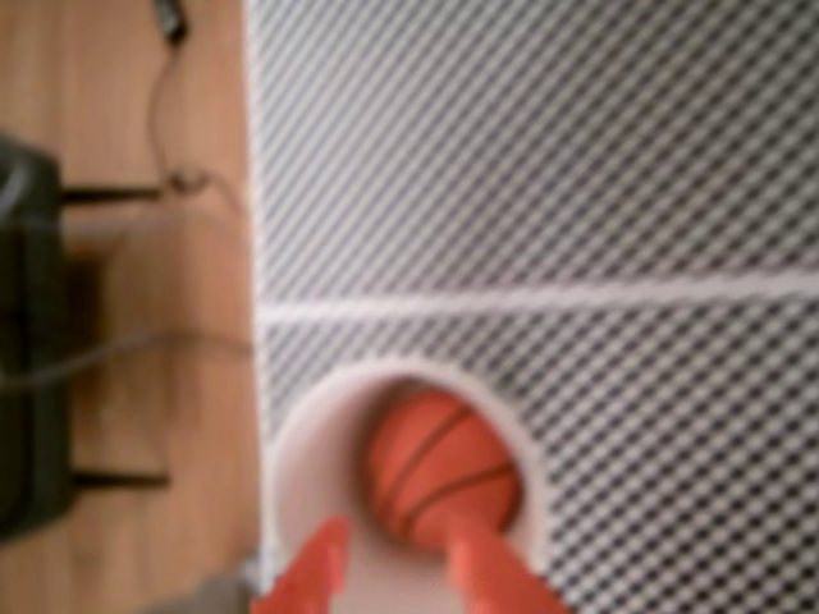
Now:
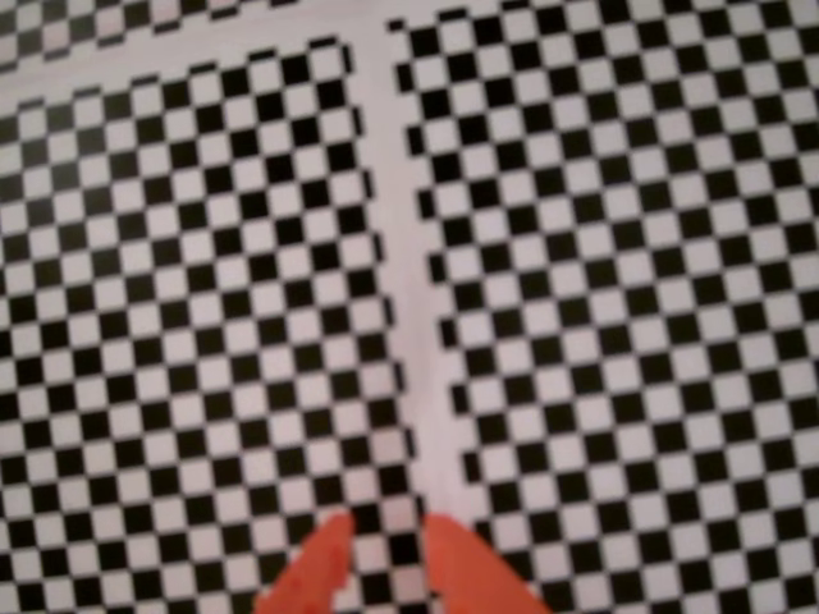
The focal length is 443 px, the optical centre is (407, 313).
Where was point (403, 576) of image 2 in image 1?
[807, 551]
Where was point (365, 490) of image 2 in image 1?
[795, 511]
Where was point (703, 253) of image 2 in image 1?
out of view
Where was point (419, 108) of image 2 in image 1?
out of view
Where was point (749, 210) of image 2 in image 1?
out of view
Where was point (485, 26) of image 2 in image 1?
out of view
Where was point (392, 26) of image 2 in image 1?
out of view
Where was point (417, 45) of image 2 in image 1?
out of view
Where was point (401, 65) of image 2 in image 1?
out of view
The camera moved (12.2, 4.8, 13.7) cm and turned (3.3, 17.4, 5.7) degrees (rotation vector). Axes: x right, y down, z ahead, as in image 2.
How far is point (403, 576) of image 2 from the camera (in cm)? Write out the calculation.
In image 1: (807, 551)
Lens distortion: too large to triangulate
Depth by eye ≈ 9.0 cm
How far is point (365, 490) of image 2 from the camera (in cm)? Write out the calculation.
In image 1: (795, 511)
Lens distortion: small
With the camera's turn undone = (795, 511) rotated by (-3.3, -17.4, -5.7) degrees = (623, 475)
Shift in x = 623 - 365 = 258 px
Pixels from centre = 623 - 407 = 216 px
Depth = (focal length * move right - pixels from centre * move ahead) / shift = (443 * 12.2 - 216 * 13.7) / 258 = (5404.6 - 2959.2) / 258 = 2445.4 / 258 = 9.5 cm
